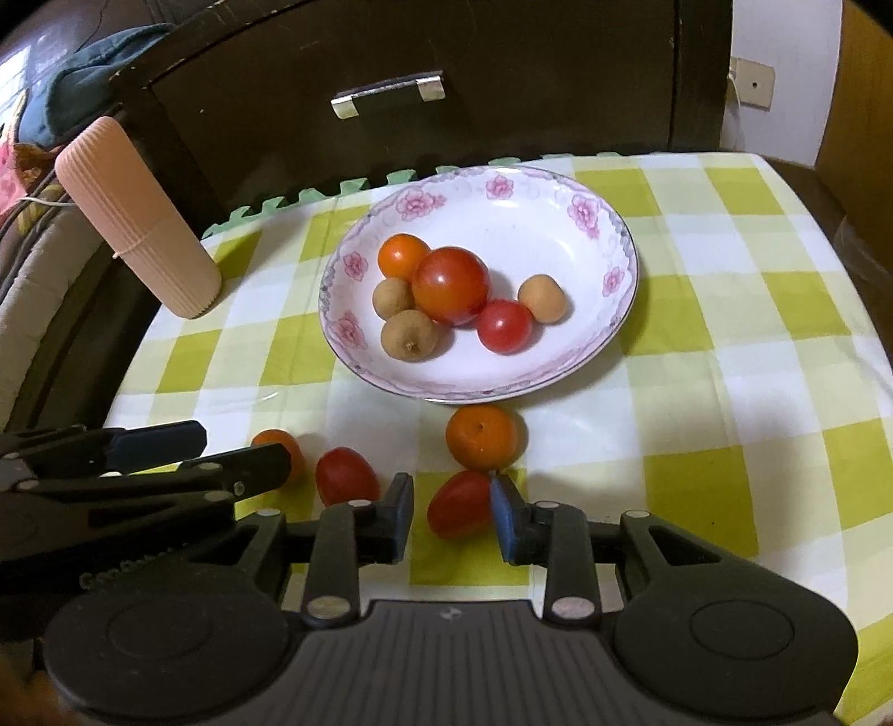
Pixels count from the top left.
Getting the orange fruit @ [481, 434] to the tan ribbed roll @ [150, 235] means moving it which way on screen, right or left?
Left
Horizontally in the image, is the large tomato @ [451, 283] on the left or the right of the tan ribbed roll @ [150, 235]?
Right
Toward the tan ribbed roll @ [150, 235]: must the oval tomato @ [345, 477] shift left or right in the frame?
Left
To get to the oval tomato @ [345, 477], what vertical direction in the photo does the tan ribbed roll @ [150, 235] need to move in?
Down
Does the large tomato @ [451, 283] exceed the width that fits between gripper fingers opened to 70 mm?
Nope
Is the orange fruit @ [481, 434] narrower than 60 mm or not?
Yep
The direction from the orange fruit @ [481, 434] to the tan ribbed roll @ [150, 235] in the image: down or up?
Up
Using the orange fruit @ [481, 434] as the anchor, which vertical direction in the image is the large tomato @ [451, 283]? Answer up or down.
Up
